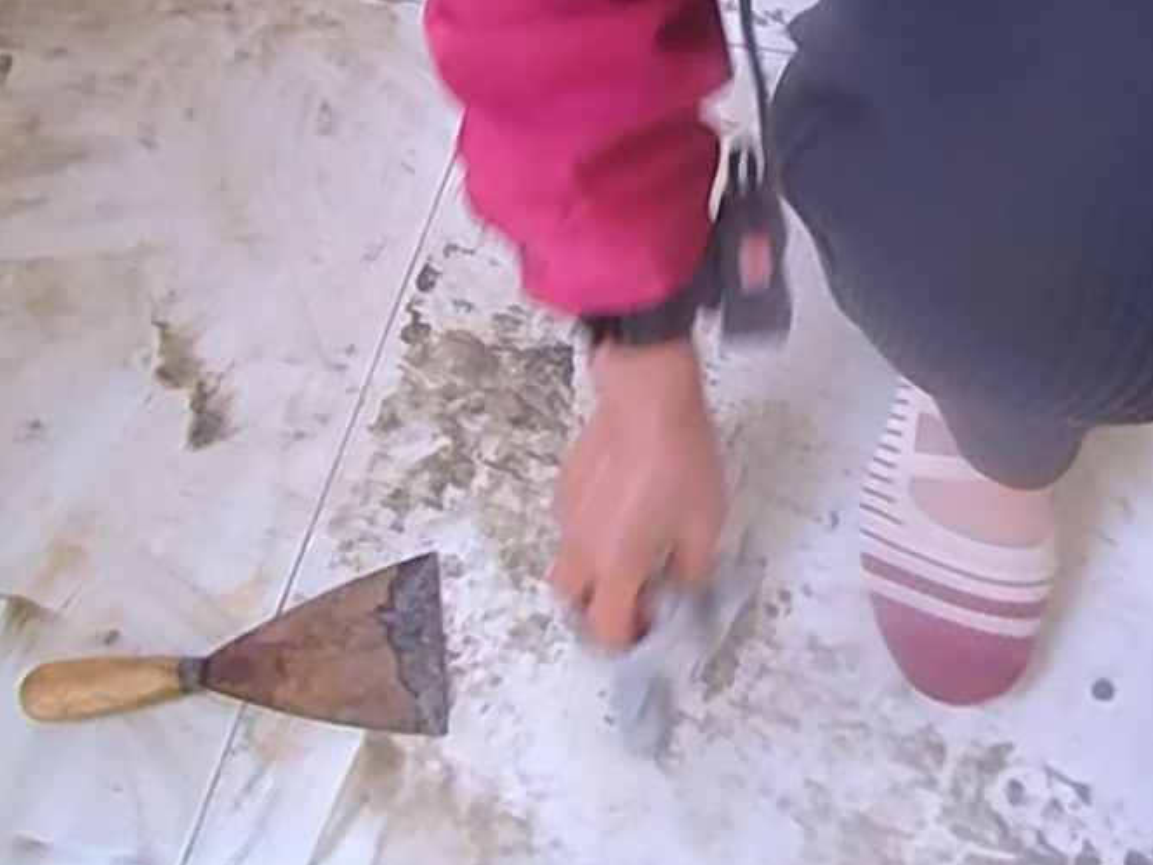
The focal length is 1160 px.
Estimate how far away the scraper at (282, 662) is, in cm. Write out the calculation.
Endpoints: (21, 681), (449, 681)
True span ≈ 21.9 cm
Span in pixels = 449 - 21 = 428 px
Depth = focal length × true span / span in pixels = 1160 × 21.9 / 428 = 59.4 cm
